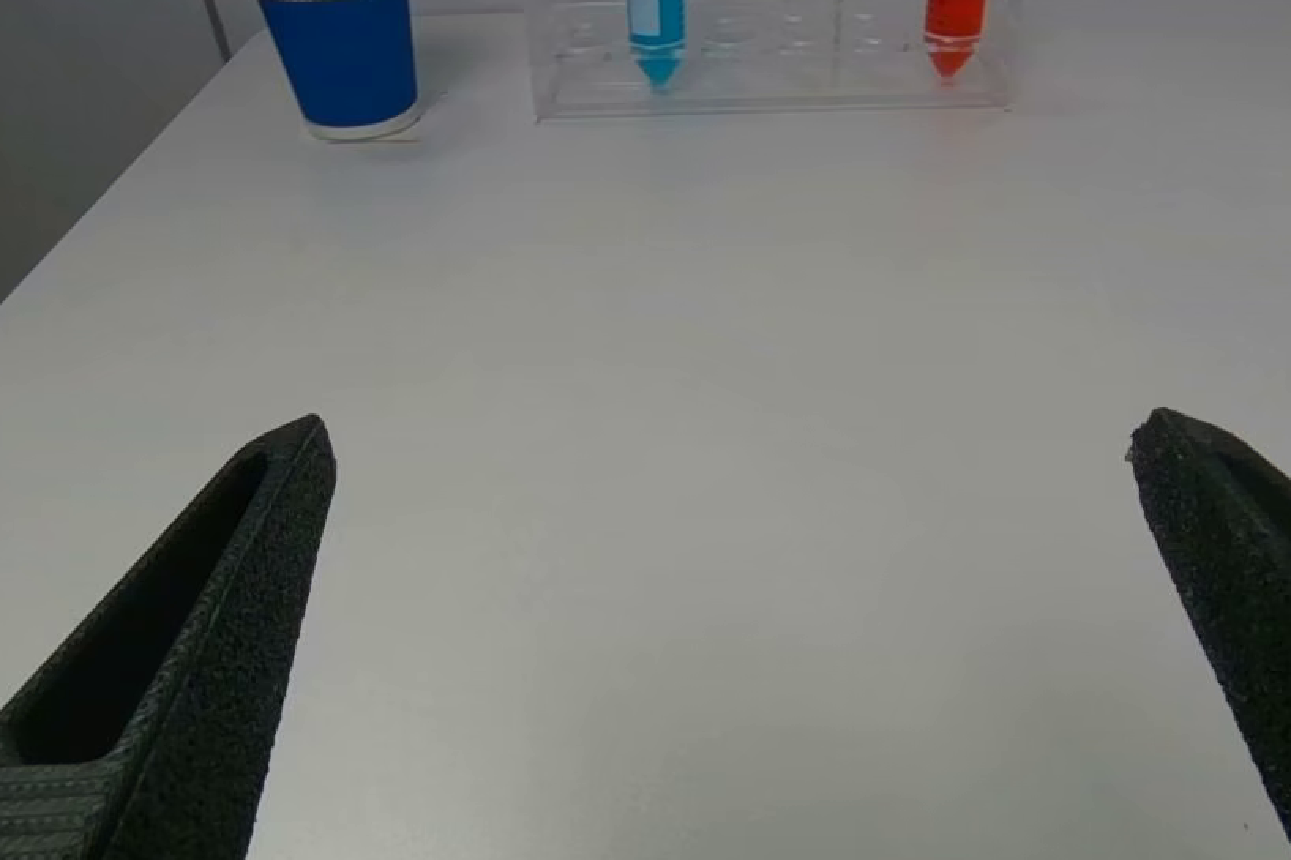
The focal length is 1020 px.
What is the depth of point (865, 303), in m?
0.385
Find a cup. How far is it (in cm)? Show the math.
Position in the image: (335, 18)
Edges: (268, 30), (411, 19)
Span in the image = √((411 - 268)² + (30 - 19)²) = 143 px
Physical span ≈ 6.7 cm
Depth = focal length · physical span / span in the image = 1020 · 6.7 / 143 = 47.8 cm
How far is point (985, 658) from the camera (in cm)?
26.2
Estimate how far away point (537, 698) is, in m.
0.260
